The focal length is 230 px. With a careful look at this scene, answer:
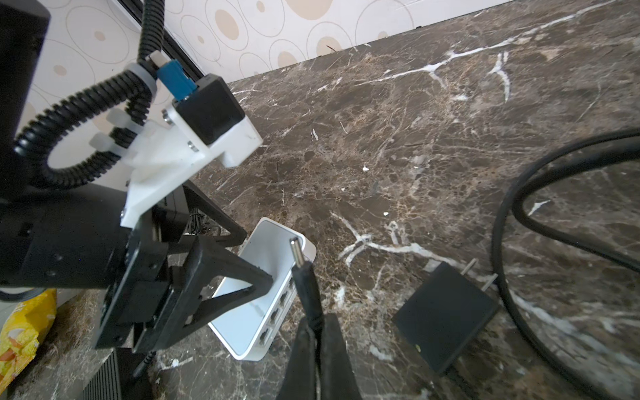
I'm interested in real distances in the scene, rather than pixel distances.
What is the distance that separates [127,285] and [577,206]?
26.7 centimetres

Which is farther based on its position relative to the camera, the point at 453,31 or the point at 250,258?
the point at 453,31

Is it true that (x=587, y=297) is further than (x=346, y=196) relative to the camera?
No

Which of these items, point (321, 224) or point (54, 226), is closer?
point (54, 226)

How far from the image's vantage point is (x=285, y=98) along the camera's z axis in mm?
407

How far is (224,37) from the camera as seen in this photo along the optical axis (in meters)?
0.536

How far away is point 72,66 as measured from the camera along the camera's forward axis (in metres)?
0.481

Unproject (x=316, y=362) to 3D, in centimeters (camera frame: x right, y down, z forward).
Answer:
(-0.1, 4.8, 7.2)

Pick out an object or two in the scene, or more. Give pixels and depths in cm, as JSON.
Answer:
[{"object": "black adapter", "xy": [445, 326], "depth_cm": 12.7}, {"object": "black plug", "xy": [306, 285], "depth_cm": 8.3}]

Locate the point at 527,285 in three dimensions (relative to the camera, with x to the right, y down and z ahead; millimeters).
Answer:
(126, 49, 139)

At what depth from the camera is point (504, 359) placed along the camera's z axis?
0.128 m

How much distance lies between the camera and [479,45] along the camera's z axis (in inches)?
10.10

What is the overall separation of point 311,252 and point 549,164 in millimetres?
194

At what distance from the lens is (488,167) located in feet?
0.607

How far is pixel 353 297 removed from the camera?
0.182 m

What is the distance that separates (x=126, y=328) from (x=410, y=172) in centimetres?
22.9

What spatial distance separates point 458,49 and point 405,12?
0.146m

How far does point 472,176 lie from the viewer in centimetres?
18.7
